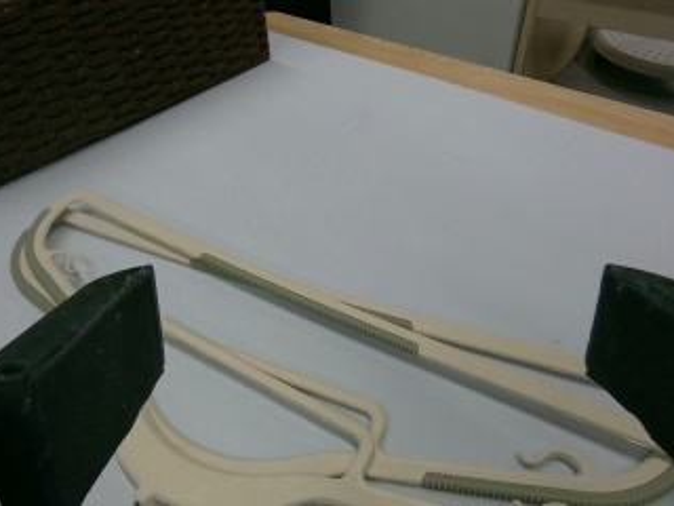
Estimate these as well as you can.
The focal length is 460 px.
Tell me the distance from the viewpoint to the spot at (607, 49).
Answer:
1624 mm
The spot at (163, 195) closer than 700 mm to the lens?
Answer:
yes
Give me the range from the camera to the spot at (599, 418).
Answer:
213 mm
